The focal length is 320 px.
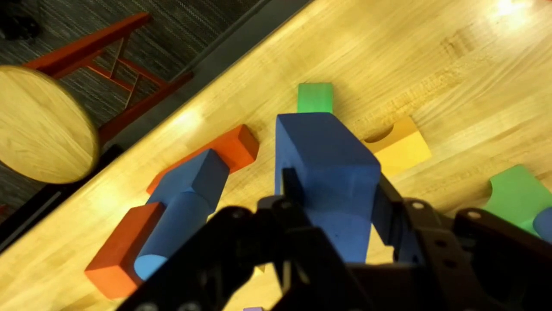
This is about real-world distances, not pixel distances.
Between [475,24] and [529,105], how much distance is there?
11.1 centimetres

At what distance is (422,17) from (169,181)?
307 millimetres

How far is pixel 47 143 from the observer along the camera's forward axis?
813 mm

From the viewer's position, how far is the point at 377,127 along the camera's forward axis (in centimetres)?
36.6

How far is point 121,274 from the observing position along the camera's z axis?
246 millimetres

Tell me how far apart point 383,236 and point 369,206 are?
0.016 m

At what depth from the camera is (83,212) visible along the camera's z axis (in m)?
0.500

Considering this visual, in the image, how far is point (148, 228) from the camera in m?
0.282

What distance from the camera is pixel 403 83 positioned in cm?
33.6

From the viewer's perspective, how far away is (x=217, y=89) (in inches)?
14.31

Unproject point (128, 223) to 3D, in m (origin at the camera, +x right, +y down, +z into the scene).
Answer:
(-0.137, 0.063, 0.293)

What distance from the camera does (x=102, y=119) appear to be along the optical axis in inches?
60.20

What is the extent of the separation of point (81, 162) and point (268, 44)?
0.726 metres

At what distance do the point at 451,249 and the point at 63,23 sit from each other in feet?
5.322

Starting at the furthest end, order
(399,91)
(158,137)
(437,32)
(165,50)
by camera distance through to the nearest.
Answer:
(165,50), (158,137), (399,91), (437,32)

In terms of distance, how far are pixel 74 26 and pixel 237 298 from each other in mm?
1313

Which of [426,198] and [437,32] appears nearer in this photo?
[437,32]

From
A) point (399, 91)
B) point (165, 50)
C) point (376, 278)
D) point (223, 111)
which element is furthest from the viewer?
point (165, 50)

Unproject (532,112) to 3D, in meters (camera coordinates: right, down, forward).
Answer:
(0.272, -0.046, 0.337)

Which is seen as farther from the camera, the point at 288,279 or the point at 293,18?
the point at 293,18

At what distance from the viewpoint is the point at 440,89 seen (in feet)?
1.099

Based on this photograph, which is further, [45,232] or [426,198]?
[45,232]

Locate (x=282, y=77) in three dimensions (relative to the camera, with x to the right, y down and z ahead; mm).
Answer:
(6, -86, 346)
